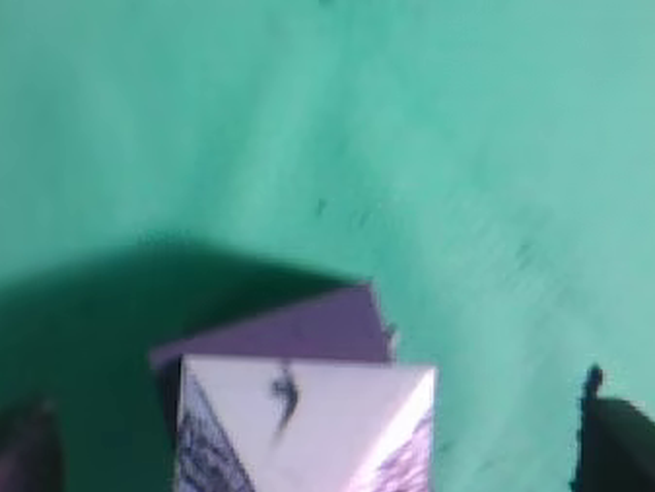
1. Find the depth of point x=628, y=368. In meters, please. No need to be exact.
Approximately 0.34m.
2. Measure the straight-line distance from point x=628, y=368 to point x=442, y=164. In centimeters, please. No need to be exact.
Approximately 10cm.
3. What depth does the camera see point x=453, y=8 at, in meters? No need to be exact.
Approximately 0.34m.
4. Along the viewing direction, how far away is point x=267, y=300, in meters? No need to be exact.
Approximately 0.32m.
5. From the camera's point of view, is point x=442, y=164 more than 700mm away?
Nope.
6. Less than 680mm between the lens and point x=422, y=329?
Yep.
